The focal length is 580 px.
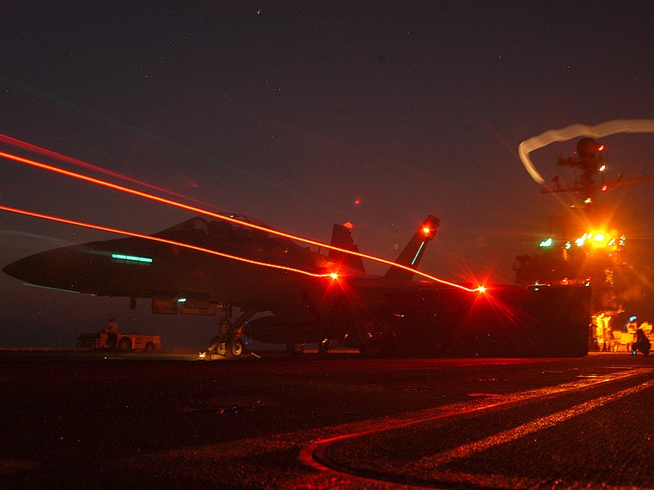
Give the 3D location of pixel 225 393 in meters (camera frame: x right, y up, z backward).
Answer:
(-1.14, -1.68, -6.49)

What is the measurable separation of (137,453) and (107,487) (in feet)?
2.44

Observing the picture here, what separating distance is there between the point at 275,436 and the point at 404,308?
76.0 ft

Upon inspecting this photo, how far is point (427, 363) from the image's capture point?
15.8m

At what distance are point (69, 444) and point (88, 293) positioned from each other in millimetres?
12994

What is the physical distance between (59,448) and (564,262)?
203 ft

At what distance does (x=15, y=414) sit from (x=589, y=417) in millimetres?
4609

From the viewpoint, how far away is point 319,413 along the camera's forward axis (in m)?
4.84

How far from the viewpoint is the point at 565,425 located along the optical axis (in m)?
4.24

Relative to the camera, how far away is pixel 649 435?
12.8ft

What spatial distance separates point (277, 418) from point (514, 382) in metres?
5.53

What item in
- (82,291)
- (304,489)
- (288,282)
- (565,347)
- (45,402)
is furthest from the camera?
(565,347)

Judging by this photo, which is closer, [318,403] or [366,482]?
[366,482]

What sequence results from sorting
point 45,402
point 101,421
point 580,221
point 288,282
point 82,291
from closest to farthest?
point 101,421, point 45,402, point 82,291, point 288,282, point 580,221

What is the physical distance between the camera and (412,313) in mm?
33175

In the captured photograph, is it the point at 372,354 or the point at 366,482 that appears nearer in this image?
the point at 366,482

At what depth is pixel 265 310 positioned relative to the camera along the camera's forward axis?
63.1 ft

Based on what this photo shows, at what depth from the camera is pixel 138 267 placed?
51.8 ft

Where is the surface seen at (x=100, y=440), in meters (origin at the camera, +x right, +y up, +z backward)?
(-1.34, -1.17, -3.42)

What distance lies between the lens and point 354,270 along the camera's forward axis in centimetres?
2649

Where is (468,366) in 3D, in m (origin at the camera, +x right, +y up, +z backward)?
(3.41, -2.94, -13.87)

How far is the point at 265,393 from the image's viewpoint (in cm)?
650
